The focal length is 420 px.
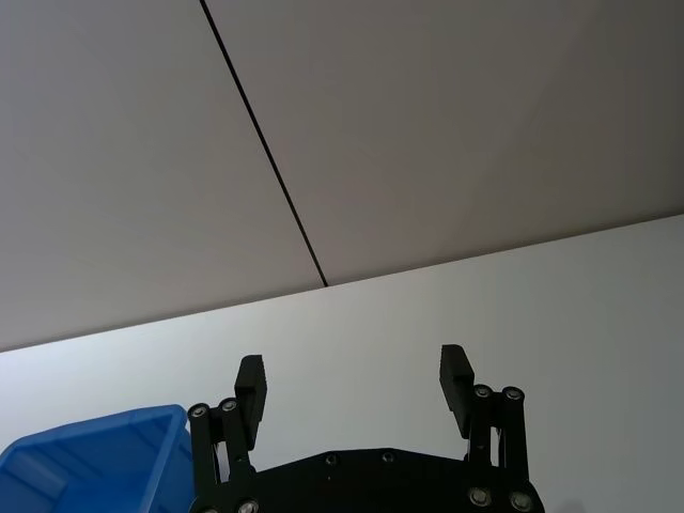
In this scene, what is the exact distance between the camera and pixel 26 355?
2.022 feet

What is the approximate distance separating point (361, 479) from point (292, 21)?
366 millimetres

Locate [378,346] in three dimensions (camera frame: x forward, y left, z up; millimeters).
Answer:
(430, -41, -92)

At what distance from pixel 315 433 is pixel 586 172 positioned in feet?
1.183

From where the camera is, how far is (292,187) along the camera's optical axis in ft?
1.499

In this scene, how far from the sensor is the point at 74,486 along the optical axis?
397mm

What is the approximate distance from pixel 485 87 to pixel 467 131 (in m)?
0.043

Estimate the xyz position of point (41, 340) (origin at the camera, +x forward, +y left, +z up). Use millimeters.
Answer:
(653, 466, -131)

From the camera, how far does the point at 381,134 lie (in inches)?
16.22

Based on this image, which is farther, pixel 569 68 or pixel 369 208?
pixel 369 208

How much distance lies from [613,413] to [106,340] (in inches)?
23.59

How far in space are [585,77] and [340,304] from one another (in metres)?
0.329

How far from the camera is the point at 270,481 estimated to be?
0.109 meters

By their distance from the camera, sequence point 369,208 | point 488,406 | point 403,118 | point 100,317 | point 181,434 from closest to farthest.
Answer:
point 488,406 < point 181,434 < point 403,118 < point 369,208 < point 100,317

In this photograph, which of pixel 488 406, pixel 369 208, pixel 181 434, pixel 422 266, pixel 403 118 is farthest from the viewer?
pixel 422 266

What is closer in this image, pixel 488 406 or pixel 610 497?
pixel 488 406

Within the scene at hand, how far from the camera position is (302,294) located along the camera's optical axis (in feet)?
1.744

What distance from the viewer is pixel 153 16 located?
0.369 m

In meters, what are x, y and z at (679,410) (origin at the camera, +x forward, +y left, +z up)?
(0.295, -0.240, -0.109)

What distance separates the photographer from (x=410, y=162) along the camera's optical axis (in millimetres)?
426

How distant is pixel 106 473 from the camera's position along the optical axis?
0.390 meters

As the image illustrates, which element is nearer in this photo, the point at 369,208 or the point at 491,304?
the point at 491,304

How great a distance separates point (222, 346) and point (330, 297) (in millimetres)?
142
